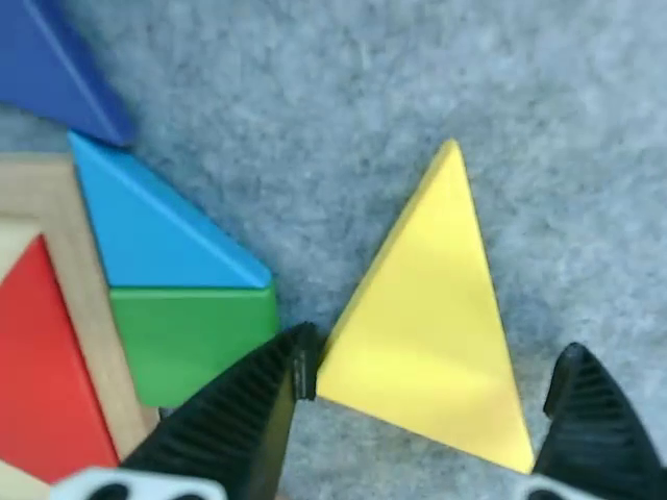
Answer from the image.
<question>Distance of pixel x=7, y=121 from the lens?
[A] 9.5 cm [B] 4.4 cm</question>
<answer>[A] 9.5 cm</answer>
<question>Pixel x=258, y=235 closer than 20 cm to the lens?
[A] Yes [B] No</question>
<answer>[A] Yes</answer>
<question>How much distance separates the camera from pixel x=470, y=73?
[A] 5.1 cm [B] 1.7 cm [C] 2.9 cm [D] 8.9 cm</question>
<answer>[D] 8.9 cm</answer>
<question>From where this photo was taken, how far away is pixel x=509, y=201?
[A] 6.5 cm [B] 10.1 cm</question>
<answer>[B] 10.1 cm</answer>
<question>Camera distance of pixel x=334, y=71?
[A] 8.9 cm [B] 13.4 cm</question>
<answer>[A] 8.9 cm</answer>
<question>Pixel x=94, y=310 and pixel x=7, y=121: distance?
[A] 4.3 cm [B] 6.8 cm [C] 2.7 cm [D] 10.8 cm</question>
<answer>[A] 4.3 cm</answer>
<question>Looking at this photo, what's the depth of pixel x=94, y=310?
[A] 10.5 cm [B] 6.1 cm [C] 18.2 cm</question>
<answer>[A] 10.5 cm</answer>
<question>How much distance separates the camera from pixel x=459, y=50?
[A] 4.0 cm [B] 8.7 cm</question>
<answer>[B] 8.7 cm</answer>
